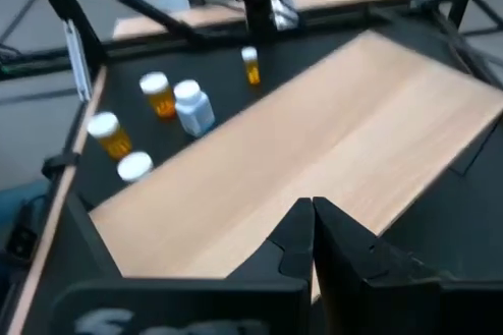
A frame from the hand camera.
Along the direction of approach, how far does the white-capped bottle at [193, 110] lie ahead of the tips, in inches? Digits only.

16.1

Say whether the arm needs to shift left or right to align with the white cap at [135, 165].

left

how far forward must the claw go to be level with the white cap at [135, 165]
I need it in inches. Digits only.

12.5

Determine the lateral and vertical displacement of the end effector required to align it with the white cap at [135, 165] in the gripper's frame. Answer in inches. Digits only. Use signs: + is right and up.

[-8.0, -4.6]

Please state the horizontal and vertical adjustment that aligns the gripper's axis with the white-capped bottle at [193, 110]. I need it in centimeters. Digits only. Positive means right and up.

[-14.2, -6.1]

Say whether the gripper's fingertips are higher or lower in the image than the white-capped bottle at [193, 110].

lower

